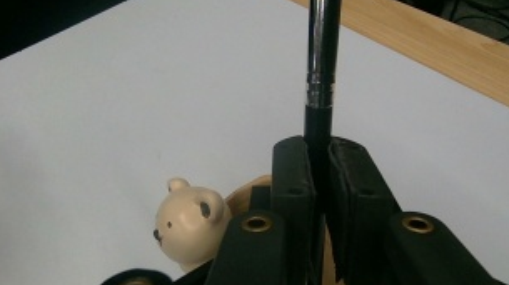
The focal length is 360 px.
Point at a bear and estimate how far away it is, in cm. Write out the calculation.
Location: (192, 217)
Opposite edges: (175, 260), (204, 189)
Size in the image = sqrt((204 - 175)**2 + (260 - 189)**2) = 77 px
Actual size ~ 2.5 cm
Depth = focal length * actual size / size in the image = 360 * 2.5 / 77 = 11.7 cm
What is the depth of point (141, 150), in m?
0.28
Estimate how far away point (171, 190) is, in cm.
13.1
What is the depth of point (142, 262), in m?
0.22
